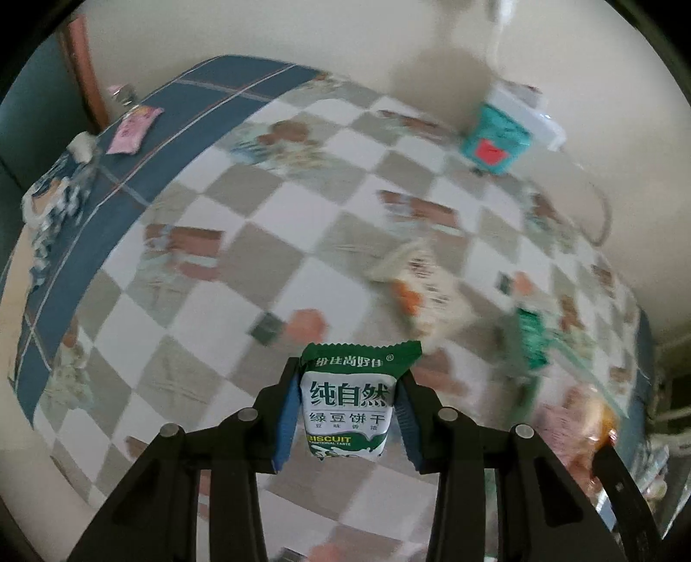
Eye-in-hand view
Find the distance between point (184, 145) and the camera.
Approx. 10.2 inches
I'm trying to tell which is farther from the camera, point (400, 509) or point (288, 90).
Point (288, 90)
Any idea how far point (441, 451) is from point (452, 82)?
Approx. 18.3 inches
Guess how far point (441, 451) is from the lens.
Approx. 2.6 inches
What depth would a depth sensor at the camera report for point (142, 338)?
Approx. 7.3 inches
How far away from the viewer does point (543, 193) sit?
Approx. 14.2 inches
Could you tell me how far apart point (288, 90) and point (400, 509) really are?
Approx. 22.3 inches
